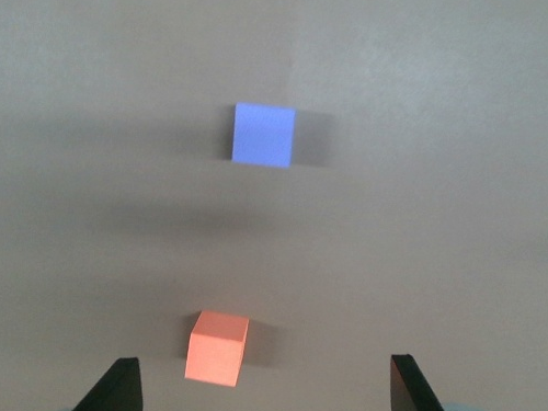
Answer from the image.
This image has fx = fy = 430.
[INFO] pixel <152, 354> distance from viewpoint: 57 cm
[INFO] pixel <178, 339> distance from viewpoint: 56 cm
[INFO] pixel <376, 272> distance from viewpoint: 52 cm
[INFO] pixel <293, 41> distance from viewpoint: 46 cm
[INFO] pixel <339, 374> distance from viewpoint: 56 cm
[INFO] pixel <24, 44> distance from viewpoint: 49 cm
